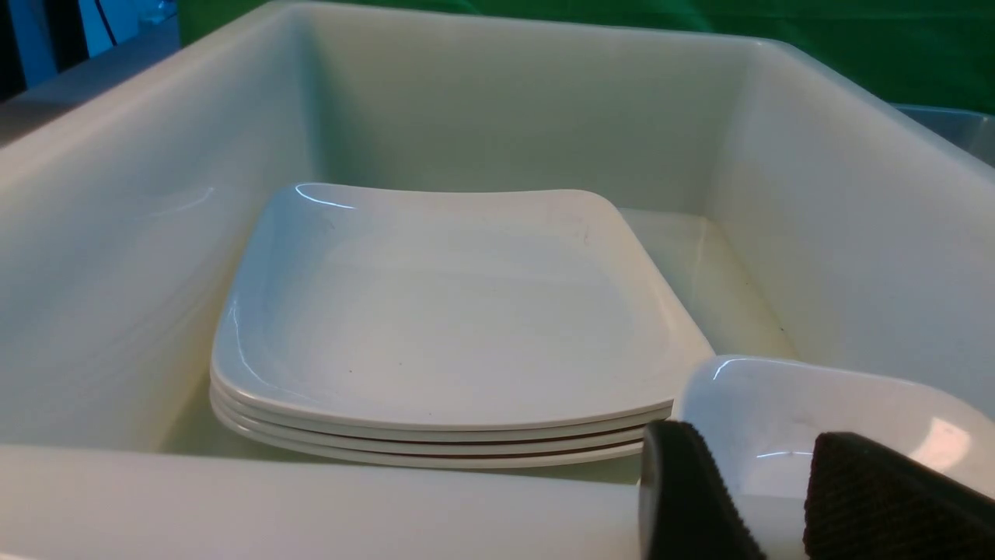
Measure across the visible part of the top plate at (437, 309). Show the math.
Actual size ≈ 23.3 cm
Edges: (228, 302), (688, 315)
Apparent size = √((688 - 228)² + (315 - 302)²) = 460 px
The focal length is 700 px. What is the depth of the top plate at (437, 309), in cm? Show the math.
Depth = focal length × actual size / apparent size = 700 × 23.3 / 460 = 35.5 cm
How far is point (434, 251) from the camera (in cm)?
43.4
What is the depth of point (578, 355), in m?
0.352
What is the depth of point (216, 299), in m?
0.383
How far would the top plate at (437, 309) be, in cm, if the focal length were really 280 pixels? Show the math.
Depth = focal length × actual size / apparent size = 280 × 23.3 / 460 = 14.2 cm
